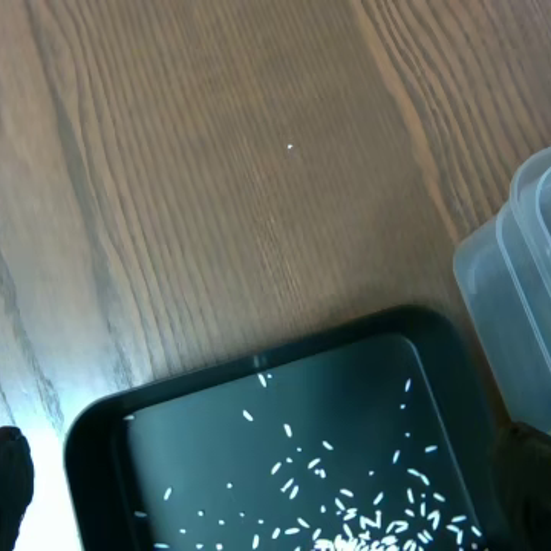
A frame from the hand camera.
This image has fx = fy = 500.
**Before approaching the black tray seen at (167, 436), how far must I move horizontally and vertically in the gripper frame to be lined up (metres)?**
Move the gripper 0.046 m left and 0.115 m down.

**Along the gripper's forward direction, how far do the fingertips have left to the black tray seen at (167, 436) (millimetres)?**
124 mm or so.

